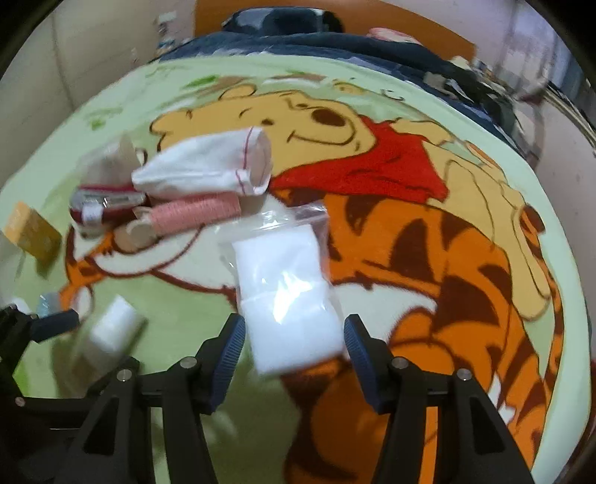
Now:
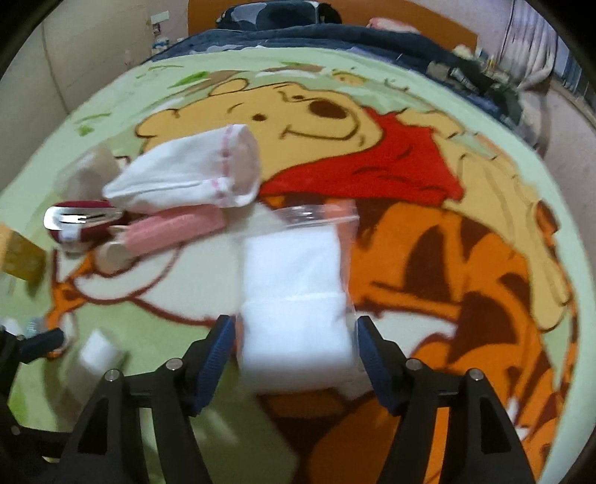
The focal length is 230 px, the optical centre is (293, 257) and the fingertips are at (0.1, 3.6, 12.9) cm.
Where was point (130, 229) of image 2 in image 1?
[155, 212]
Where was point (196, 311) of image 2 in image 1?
[214, 282]
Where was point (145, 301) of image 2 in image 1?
[166, 273]
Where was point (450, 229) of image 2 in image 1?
[432, 222]
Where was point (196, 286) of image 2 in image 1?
[215, 261]
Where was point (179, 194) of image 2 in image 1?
[205, 181]
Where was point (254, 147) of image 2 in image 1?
[268, 147]
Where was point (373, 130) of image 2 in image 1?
[367, 137]
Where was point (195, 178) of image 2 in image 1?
[219, 169]
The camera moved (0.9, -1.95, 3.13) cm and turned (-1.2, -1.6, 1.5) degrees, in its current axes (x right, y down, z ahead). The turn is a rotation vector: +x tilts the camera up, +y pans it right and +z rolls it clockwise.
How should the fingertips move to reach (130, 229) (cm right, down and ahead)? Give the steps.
Same point in image 1: (155, 212)
Lens distortion: too large to triangulate
Depth ≈ 14.7 cm
Right of the camera ≈ -12.8 cm
Down from the camera ≈ -2.2 cm
From the fingertips = (right, down, depth) − fingertips = (-12.8, -2.2, 14.7) − (0.1, 3.6, 12.9) = (-12.9, -5.8, 1.8) cm
Would the fingertips close on that exact spot? no
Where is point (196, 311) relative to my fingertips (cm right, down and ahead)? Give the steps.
Same point in image 1: (214, 282)
Lens distortion: too large to triangulate
Depth ≈ 14.0 cm
Right of the camera ≈ -6.4 cm
Down from the camera ≈ 3.6 cm
From the fingertips = (right, down, depth) − fingertips = (-6.4, 3.6, 14.0) − (0.1, 3.6, 12.9) = (-6.5, 0.0, 1.1) cm
Would the fingertips close on that exact spot? no
